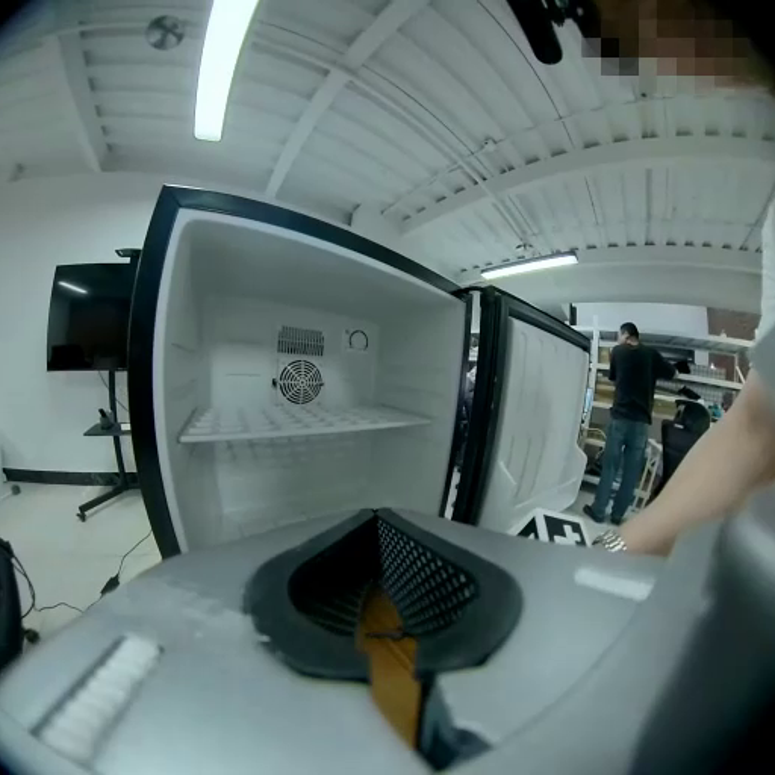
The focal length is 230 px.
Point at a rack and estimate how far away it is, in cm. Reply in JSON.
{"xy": [206, 426], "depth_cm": 22.9}
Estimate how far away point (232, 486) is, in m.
0.363
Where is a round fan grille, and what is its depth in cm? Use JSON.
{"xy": [301, 380], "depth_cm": 40.7}
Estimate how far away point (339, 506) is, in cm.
46.6
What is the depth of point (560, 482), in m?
0.480
